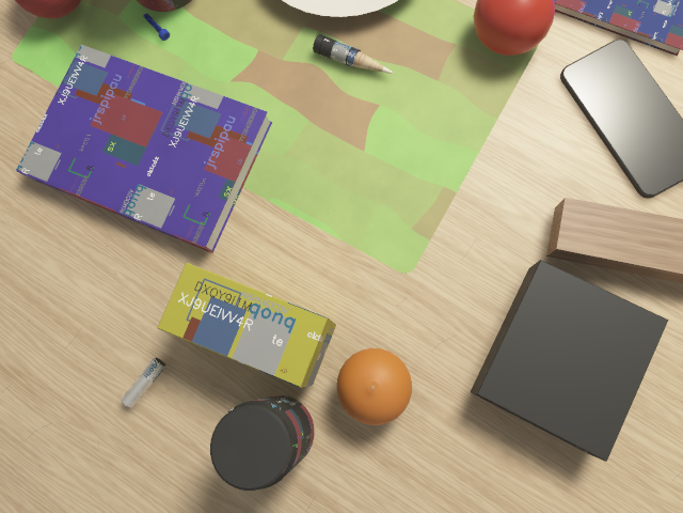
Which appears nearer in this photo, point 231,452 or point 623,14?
point 231,452

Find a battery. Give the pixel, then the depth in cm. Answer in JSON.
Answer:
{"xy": [143, 383], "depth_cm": 55.5}

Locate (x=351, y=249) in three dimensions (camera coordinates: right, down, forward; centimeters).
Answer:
(1.0, -0.7, 57.6)

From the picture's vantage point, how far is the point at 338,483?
1.757 ft

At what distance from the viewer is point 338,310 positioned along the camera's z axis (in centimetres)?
56.6

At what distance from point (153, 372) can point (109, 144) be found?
0.233 meters

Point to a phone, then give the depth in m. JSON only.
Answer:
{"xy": [630, 115], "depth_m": 0.569}

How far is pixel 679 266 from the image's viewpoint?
511mm

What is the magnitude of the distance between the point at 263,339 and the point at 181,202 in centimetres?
17.4

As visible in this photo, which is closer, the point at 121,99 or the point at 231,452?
the point at 231,452

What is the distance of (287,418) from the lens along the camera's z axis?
17.76 inches

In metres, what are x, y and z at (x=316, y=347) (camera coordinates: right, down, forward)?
(-0.021, 0.076, 0.488)

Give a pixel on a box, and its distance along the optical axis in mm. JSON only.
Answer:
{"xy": [570, 358], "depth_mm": 494}

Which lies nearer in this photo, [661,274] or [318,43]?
[661,274]

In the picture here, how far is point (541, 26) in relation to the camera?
546 millimetres

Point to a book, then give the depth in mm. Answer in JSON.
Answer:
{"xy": [146, 146], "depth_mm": 589}

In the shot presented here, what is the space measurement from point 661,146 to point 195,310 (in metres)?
0.460

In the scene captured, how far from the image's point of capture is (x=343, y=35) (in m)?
0.621

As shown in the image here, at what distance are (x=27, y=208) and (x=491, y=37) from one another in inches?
19.80

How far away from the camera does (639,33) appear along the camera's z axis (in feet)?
1.902

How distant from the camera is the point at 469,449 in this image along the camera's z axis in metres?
0.531
